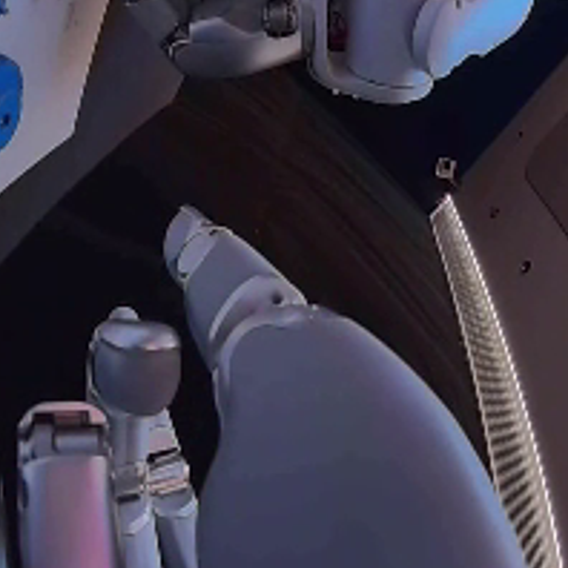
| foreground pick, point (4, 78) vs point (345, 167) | point (4, 78) |
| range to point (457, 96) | 2.61 metres |
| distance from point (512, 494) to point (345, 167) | 1.59 metres |
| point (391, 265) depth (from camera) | 1.96 metres |
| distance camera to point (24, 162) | 0.29 metres |
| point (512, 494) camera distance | 1.55 metres |
